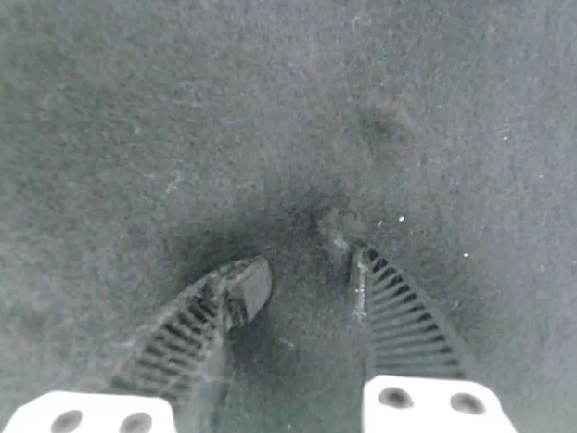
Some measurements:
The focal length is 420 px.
**If you measured straight from the point at column 475, row 108 to the point at column 224, row 204 with a ruler, what would you get?**
77 mm.

**If you measured straight from the point at column 544, row 198 to the point at column 323, row 276 with a ruler, what would you get?**
72 mm.

**If you measured straight from the point at column 557, row 159 to the point at column 244, row 368 with a ruler, what would you get?**
111 mm.

